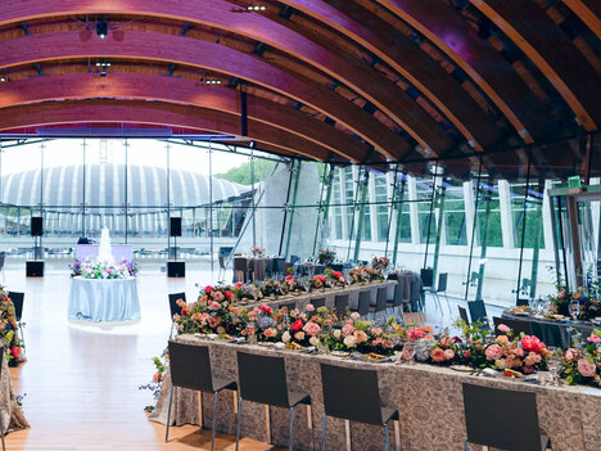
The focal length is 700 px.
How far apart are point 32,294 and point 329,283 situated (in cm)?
999

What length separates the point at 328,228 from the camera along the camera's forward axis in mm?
26402

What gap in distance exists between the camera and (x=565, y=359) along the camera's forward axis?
21.7ft

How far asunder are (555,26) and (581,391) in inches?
309

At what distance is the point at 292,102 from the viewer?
2253 centimetres

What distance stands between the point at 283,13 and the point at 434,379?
428 inches

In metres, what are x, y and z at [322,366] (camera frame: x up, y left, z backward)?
(-1.18, -0.12, -6.50)

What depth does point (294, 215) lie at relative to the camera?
1084 inches

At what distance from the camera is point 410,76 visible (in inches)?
608

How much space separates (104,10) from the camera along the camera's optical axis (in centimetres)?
1393

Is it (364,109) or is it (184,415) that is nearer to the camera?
(184,415)

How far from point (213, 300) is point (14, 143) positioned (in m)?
19.1

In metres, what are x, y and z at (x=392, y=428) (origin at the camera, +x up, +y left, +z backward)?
(-1.74, -0.70, -6.88)

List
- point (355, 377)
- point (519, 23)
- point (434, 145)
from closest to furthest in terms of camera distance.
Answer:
point (355, 377)
point (519, 23)
point (434, 145)

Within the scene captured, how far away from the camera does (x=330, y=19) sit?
13933 millimetres

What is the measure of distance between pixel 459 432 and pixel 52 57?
13.4m

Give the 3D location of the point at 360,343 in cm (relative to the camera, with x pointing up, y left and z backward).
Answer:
(-107, -47, -713)

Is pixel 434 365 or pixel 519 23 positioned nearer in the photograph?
pixel 434 365

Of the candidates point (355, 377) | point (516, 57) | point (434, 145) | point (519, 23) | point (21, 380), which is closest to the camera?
point (355, 377)

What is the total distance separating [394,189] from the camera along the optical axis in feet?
74.1

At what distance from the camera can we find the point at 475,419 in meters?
6.02

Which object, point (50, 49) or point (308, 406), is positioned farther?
point (50, 49)

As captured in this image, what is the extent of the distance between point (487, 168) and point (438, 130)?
1.93m
